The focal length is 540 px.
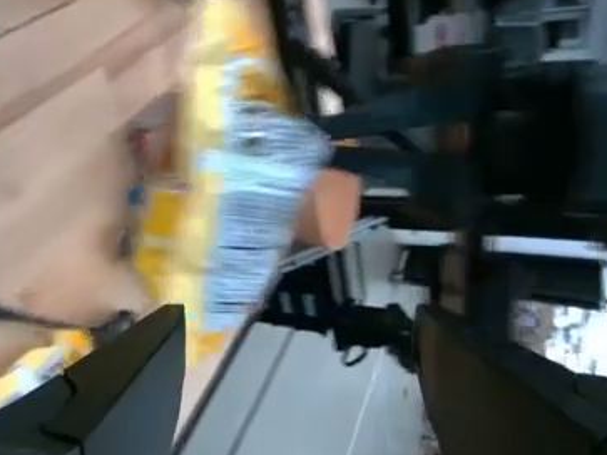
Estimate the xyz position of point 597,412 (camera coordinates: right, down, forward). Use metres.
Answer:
(0.035, 0.022, 0.067)

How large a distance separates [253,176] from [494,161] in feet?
0.336

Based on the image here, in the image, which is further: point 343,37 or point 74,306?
point 343,37

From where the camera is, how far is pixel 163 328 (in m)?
0.090

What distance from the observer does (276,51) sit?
2.047 feet

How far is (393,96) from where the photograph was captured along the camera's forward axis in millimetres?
224

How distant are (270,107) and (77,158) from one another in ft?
0.695

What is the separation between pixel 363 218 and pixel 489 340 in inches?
25.27

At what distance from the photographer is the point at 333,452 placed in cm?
335.8

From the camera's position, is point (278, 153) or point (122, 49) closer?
point (278, 153)

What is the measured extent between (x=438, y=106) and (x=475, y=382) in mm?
158

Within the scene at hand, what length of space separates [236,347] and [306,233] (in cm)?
15.0

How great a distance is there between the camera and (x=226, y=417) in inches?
84.34

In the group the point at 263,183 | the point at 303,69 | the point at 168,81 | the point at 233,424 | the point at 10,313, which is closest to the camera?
the point at 263,183

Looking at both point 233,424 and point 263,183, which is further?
point 233,424

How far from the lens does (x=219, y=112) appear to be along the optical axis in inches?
7.00

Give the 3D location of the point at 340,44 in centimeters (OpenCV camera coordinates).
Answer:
(11.1, -57.5, 171.9)

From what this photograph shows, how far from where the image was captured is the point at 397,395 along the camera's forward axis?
15.129 feet

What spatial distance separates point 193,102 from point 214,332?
0.283 feet

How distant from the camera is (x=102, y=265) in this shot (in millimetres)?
379

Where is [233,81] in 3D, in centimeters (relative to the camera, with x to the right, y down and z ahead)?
(-2.3, -4.8, 17.7)

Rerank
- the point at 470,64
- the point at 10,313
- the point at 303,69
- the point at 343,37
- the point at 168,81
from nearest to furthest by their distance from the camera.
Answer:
the point at 470,64 → the point at 10,313 → the point at 168,81 → the point at 303,69 → the point at 343,37

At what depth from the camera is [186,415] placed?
0.490m
